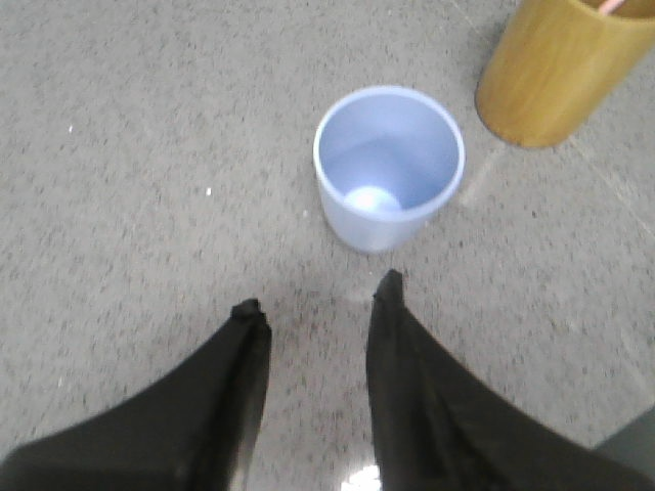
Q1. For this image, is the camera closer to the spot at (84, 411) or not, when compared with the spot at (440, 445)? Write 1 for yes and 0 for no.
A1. 0

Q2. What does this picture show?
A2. Two dark gripper fingers point toward a pale blue cup, with a tan cylindrical container partly in view at the top right.

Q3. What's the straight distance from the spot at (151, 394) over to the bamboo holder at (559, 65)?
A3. 11.9in

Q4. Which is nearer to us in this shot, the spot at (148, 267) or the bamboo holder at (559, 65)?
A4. the bamboo holder at (559, 65)

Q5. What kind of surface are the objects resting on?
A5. A speckled grey surface

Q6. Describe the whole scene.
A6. A pale blue, open-topped cup stands on a speckled grey surface, seen from above at an angle. A tan, bamboo-like cylindrical container is cut off by the top right corner, with something pinkish inside it. Two dark, blurry gripper fingers reach in from the bottom edge, and small spots of light are scattered over the surface.

